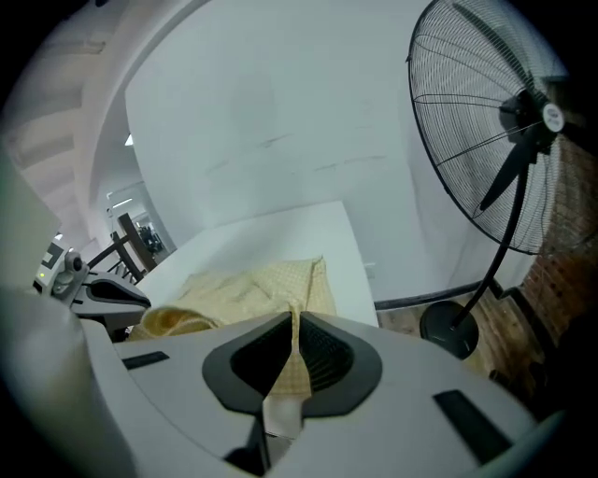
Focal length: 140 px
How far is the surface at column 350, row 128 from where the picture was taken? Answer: 38.9 centimetres
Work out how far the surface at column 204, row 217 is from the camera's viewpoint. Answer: 70.8 centimetres
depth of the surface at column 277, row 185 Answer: 54.7 centimetres
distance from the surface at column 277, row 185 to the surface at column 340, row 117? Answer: 34.6 centimetres
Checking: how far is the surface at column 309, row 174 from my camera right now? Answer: 50.2 centimetres
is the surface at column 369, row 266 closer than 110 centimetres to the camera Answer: Yes
